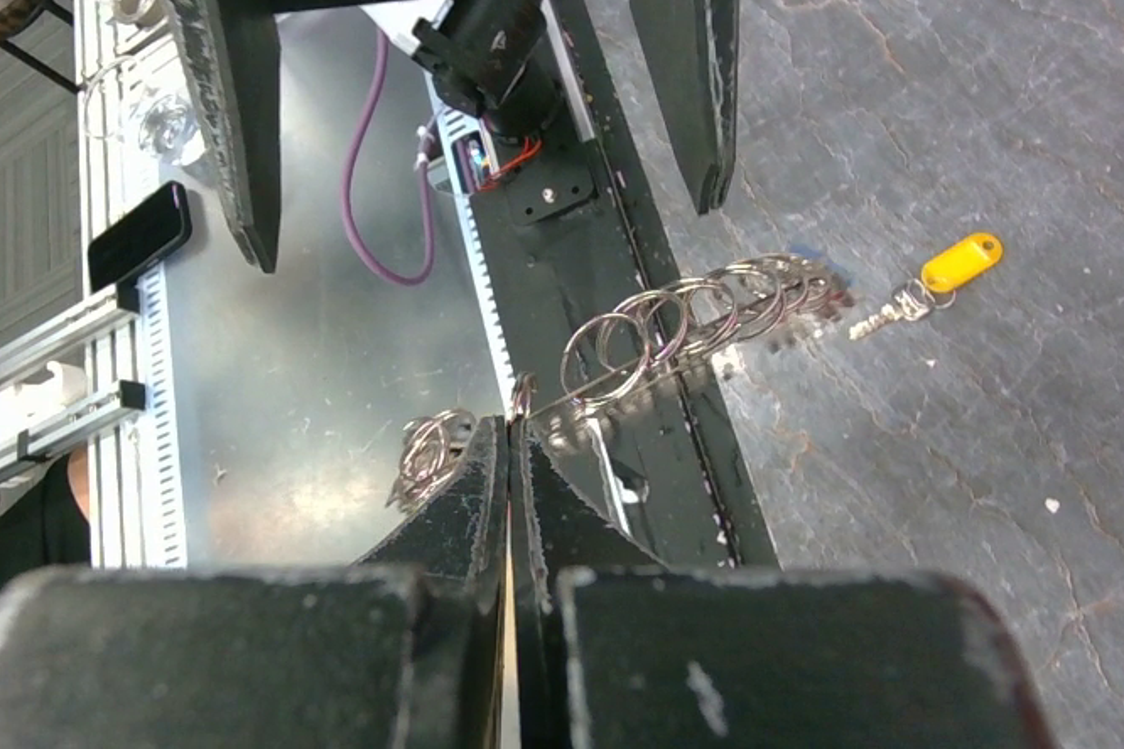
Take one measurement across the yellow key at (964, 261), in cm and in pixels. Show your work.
Actual size ≈ 5.0 cm
Opposite edges: (925, 286), (998, 240)
Apparent size = √((998 - 925)² + (286 - 240)²) = 86 px
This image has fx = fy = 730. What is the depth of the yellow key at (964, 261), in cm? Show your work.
Depth = focal length · actual size / apparent size = 730 · 5.0 / 86 = 42.4 cm
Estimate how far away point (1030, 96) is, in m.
0.45
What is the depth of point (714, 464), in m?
0.48
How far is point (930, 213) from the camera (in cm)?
45.6
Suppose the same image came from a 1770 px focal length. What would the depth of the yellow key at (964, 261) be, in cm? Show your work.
Depth = focal length · actual size / apparent size = 1770 · 5.0 / 86 = 102.9 cm
